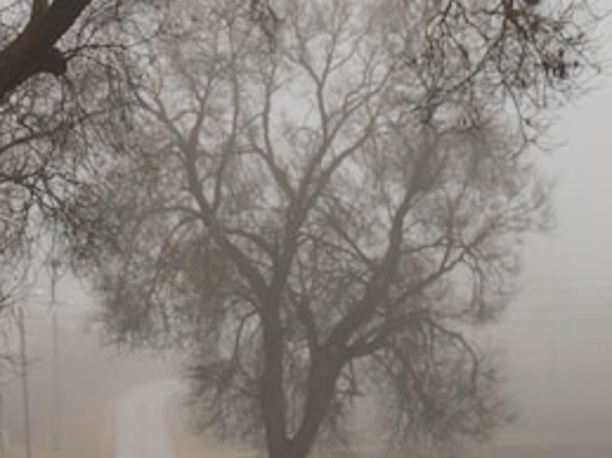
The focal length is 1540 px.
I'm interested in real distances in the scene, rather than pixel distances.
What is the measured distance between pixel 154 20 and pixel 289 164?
58.1 ft

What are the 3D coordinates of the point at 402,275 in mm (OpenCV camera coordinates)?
(2643, 1261, 42086)

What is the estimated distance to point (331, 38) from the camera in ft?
139

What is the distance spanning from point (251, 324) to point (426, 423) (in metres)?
6.20

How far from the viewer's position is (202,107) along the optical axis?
41.6 m

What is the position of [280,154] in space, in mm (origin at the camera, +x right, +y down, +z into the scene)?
(-731, -2080, 43065)

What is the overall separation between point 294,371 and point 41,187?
25.2m

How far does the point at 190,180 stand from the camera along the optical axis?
135 ft

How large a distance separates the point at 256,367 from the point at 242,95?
773cm

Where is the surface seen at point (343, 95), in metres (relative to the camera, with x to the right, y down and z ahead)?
(1.03, -3.64, 42.13)

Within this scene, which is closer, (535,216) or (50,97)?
(50,97)

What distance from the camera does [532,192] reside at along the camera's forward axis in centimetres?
4175

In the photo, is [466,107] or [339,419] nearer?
[466,107]

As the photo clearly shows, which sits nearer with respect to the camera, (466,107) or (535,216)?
(466,107)

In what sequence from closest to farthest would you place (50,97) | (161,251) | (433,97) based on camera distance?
(433,97), (50,97), (161,251)

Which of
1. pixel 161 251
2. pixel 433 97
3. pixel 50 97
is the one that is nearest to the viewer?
pixel 433 97

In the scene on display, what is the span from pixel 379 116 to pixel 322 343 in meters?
6.46

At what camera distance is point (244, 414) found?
44967 millimetres

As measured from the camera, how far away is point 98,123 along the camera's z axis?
65.5 ft

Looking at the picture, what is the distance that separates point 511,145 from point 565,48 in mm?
21700

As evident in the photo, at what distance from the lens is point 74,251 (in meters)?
20.0

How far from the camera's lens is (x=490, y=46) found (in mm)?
15839

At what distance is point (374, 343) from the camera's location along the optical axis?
41483 mm
